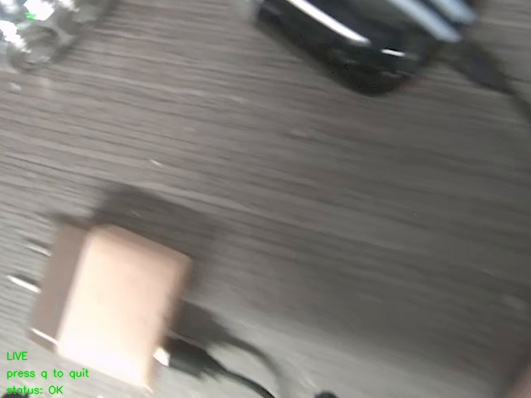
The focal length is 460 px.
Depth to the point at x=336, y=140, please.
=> 0.167 metres
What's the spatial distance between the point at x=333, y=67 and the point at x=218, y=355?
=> 0.101 metres
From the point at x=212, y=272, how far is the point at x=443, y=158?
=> 0.086 metres
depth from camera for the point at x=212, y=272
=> 0.169 metres
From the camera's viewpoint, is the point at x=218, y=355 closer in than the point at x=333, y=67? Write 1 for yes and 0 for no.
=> 0
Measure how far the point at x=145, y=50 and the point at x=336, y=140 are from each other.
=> 0.078 metres
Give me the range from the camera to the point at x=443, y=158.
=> 0.165 metres
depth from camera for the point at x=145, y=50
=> 0.170 metres
